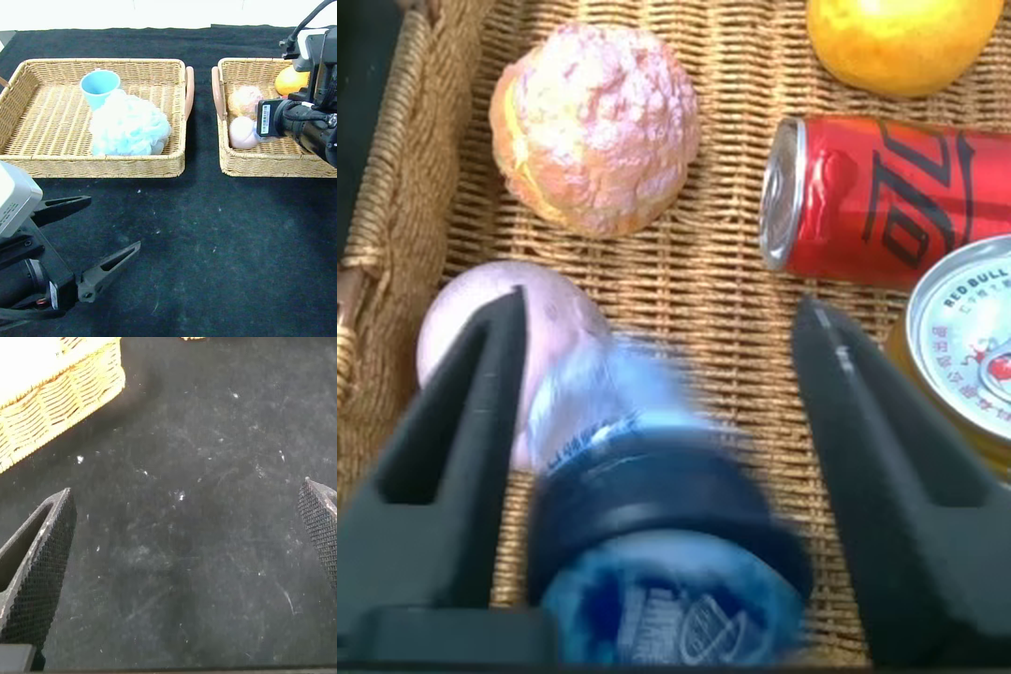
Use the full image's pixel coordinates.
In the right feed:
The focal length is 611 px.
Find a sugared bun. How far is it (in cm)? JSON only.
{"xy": [592, 128], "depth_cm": 19.4}
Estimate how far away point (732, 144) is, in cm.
26.1
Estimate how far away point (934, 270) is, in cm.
15.1
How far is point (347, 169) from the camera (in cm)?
25.7
